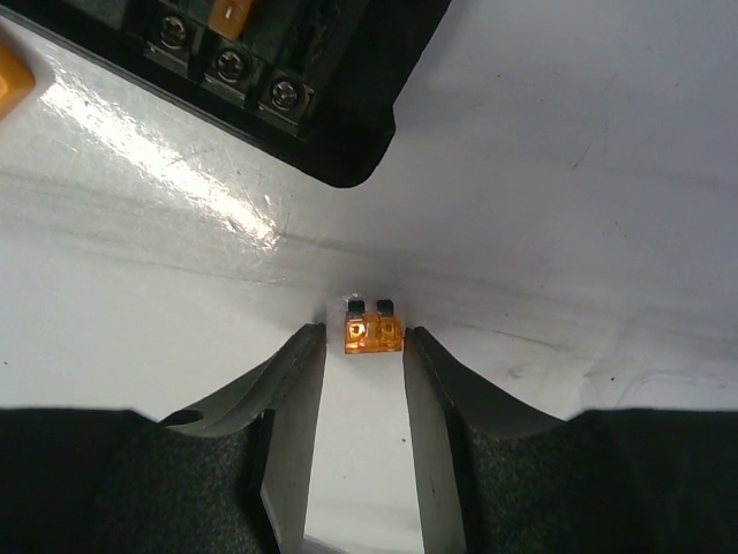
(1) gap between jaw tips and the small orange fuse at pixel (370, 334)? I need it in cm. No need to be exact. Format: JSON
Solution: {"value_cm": 1}
